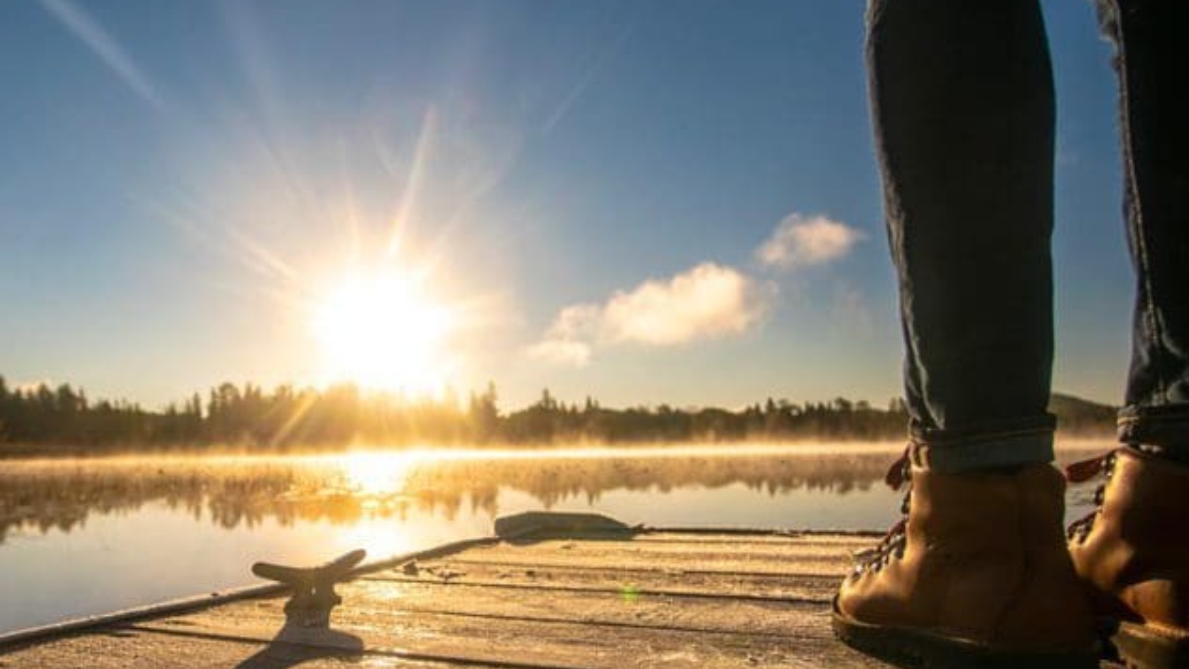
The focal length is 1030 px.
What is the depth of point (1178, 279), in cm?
84.9
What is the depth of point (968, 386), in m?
0.846
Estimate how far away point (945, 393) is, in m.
0.858
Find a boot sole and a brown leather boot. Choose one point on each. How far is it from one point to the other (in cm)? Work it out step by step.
Boot sole: pixel (979, 662), depth ≈ 80.6 cm
Brown leather boot: pixel (975, 589), depth ≈ 82.8 cm
Difference across the image ≈ 5.5 cm
Depth difference = 82.8 - 80.6 = 2.2 cm
Distance = sqrt(difference across the image^2 + depth difference^2) = sqrt(5.5^2 + 2.2^2) = 5.9 cm
